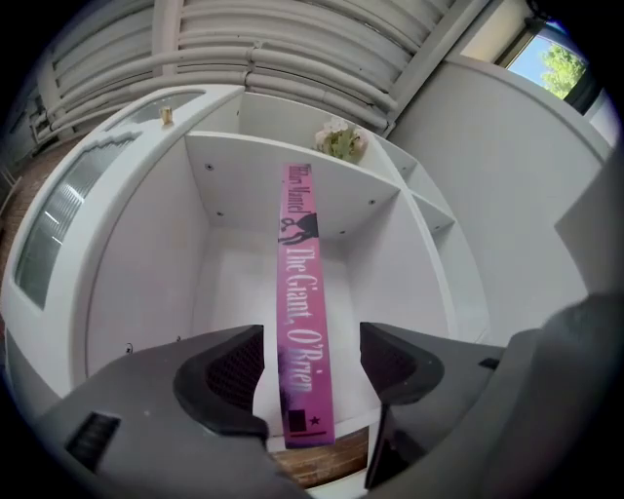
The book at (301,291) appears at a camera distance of 83 mm.
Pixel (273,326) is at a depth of 309 mm.
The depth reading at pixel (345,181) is 271 mm.
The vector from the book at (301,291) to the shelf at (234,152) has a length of 251 mm.
